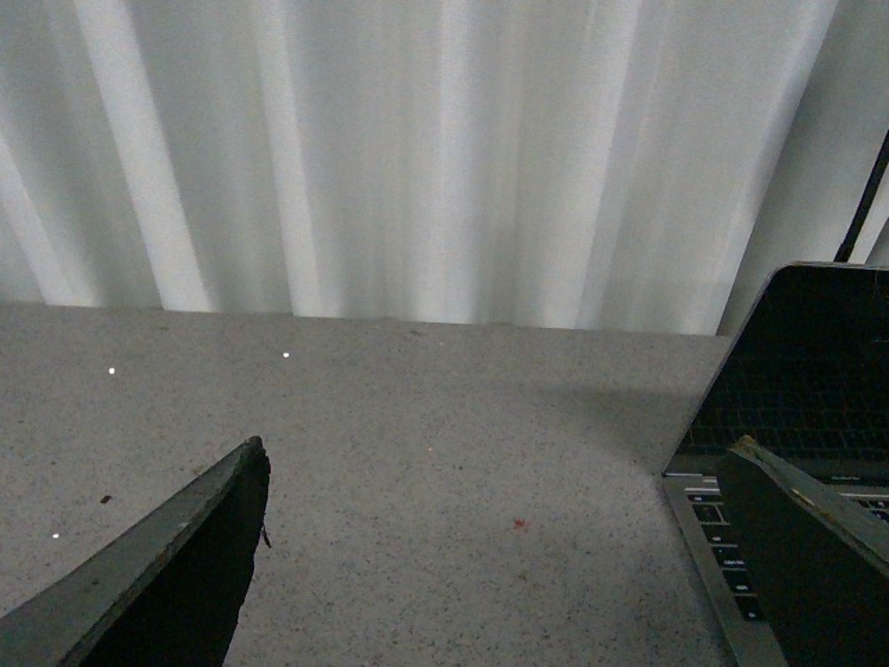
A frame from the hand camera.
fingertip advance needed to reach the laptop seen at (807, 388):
22.3 centimeters
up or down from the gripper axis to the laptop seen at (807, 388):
down
